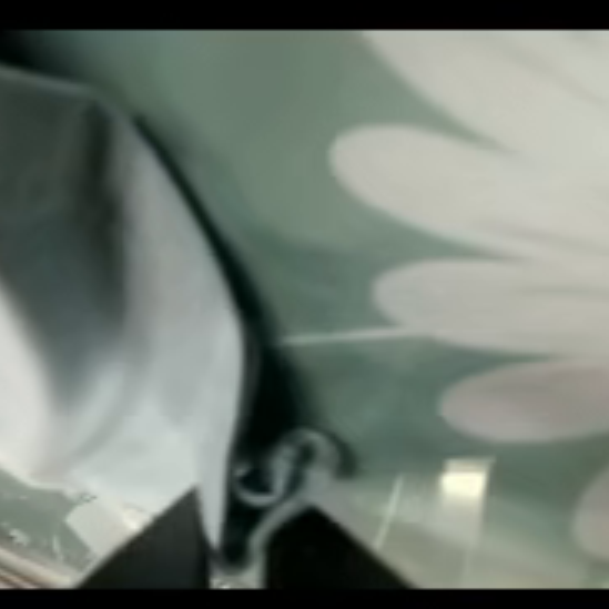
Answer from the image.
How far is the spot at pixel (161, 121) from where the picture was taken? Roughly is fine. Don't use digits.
one hundred fourteen millimetres
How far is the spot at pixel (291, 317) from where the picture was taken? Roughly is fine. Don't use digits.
one hundred twenty-five millimetres
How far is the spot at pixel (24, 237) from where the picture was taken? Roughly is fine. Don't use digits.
one hundred thirty-six millimetres
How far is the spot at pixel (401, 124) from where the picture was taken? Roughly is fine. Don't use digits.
eighty-nine millimetres
